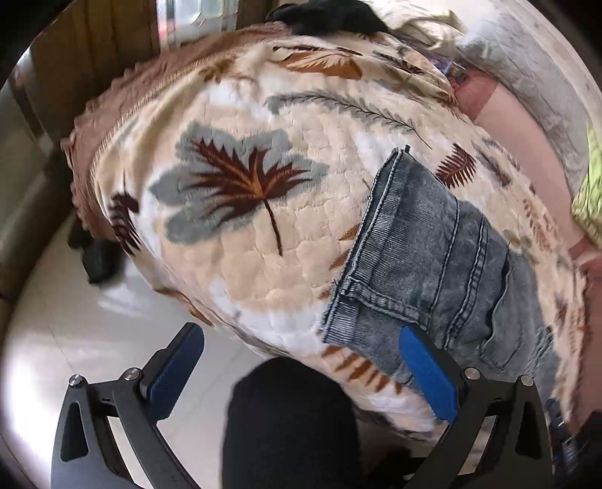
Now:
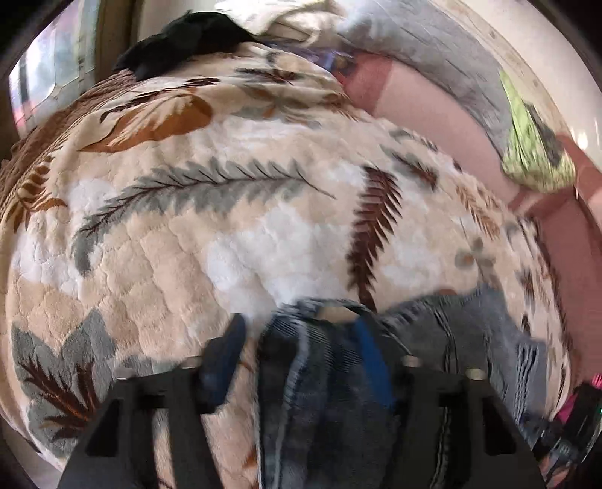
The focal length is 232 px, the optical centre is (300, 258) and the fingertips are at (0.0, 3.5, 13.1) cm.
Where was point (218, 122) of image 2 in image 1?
[365, 81]
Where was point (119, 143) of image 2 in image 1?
[296, 67]
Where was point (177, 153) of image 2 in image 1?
[339, 86]
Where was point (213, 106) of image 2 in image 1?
[362, 70]
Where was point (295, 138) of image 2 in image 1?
[413, 108]
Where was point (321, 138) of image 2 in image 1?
[429, 115]
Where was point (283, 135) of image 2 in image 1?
[405, 103]
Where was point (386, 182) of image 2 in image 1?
[468, 160]
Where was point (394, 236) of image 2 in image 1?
[464, 187]
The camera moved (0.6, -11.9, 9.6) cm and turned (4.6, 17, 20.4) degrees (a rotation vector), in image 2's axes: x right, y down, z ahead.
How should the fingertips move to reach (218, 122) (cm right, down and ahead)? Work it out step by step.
In image 1: (365, 81)
Lens distortion: too large to triangulate
Depth ≈ 22.1 cm
Right of the camera ≈ -9.4 cm
Down from the camera ≈ -15.6 cm
Offset = (right, down, depth) − fingertips = (-9.4, -15.6, 22.1) − (0.0, 3.5, 13.1) = (-9.4, -19.1, 9.0) cm
If I closed now, would that point be between the fingertips? no
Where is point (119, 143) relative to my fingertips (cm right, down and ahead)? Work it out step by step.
In image 1: (296, 67)
Lens distortion: too large to triangulate
Depth ≈ 16.2 cm
Right of the camera ≈ -18.8 cm
Down from the camera ≈ -12.0 cm
Offset = (right, down, depth) − fingertips = (-18.8, -12.0, 16.2) − (0.0, 3.5, 13.1) = (-18.8, -15.5, 3.1) cm
If I closed now, would that point be between the fingertips? no
